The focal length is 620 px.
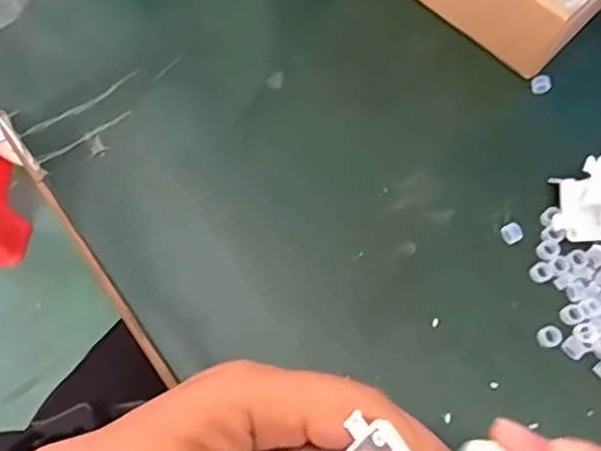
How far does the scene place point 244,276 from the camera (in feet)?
0.984

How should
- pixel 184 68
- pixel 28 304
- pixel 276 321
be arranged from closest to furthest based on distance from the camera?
pixel 276 321
pixel 184 68
pixel 28 304

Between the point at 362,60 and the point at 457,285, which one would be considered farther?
the point at 362,60

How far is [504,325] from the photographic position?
29.3 cm

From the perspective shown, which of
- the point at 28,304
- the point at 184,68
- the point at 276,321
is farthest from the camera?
the point at 28,304

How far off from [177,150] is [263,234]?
0.063 meters

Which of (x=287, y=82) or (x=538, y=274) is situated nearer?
(x=538, y=274)

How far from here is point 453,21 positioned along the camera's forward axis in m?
0.347

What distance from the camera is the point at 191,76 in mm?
334

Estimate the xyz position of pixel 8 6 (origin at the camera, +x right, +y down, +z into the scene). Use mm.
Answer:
(-171, -128, 351)

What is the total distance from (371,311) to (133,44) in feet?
0.636

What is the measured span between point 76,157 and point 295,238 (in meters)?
0.119

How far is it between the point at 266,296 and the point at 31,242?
864mm

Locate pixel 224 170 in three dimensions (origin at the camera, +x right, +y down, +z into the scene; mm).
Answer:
(-39, -29, 315)

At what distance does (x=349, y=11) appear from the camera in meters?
0.353

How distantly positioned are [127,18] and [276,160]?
0.408 feet

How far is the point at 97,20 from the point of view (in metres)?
0.344

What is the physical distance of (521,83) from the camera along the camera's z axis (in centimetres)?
33.7

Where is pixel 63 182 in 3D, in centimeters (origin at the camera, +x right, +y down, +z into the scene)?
(-11.9, -2.2, 30.6)

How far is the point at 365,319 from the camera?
292 mm

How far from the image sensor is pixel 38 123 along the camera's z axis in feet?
1.040

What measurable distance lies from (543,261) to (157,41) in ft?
0.755

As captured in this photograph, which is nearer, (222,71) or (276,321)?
(276,321)
